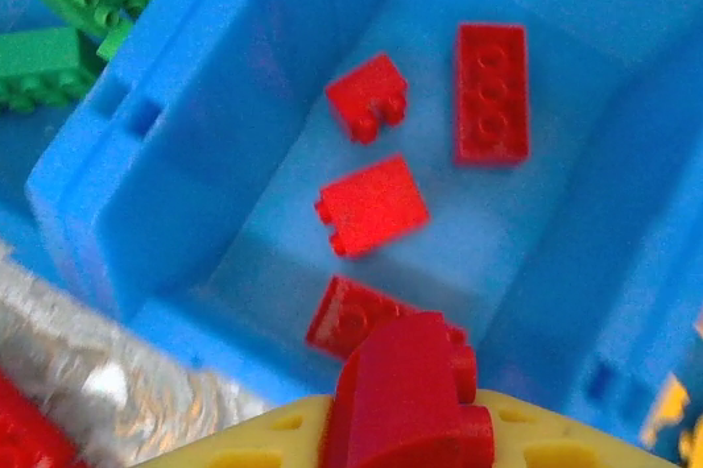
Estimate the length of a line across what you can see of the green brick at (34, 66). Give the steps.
Actual size ~ 3.2 cm
Endpoints: (31, 32), (39, 104)
Apparent size = sqrt((39 - 31)**2 + (104 - 32)**2) = 72 px
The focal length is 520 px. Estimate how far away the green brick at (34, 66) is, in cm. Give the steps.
Depth = focal length * actual size / apparent size = 520 * 3.2 / 72 = 23.1 cm
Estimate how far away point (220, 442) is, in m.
0.07
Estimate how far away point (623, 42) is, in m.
0.24
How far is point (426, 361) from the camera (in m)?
0.08
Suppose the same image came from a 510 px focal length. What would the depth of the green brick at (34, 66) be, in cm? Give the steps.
Depth = focal length * actual size / apparent size = 510 * 3.2 / 72 = 22.7 cm
